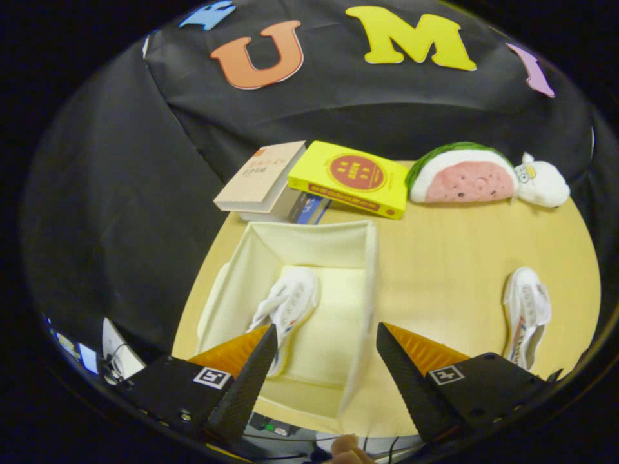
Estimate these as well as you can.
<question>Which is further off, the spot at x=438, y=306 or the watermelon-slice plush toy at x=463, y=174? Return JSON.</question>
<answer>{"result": "watermelon-slice plush toy at x=463, y=174"}</answer>
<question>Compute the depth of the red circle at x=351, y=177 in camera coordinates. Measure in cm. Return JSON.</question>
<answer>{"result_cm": 44.0}</answer>
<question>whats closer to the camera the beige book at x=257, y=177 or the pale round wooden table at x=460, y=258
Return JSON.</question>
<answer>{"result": "pale round wooden table"}</answer>
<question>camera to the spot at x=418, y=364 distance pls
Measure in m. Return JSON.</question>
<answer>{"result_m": 0.073}</answer>
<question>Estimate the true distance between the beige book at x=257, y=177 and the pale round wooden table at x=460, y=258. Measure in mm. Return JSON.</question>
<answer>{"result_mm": 501}</answer>
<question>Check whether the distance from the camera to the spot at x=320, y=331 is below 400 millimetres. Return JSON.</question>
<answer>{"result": true}</answer>
